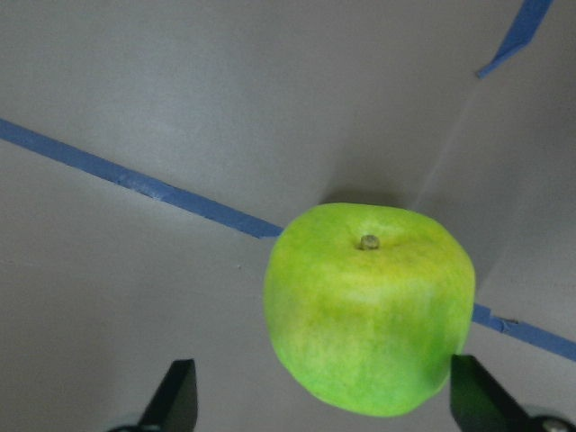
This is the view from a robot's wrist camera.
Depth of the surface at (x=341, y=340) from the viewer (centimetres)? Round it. 13cm or so.
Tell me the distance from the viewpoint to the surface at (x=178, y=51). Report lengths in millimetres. The surface at (x=178, y=51) sits about 180mm away.
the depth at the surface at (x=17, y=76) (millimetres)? 191mm, roughly.
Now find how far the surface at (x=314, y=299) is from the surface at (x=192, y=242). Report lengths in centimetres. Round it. Straight line: 9cm.
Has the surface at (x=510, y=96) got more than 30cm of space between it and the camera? no
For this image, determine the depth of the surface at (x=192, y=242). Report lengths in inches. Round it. About 8in.
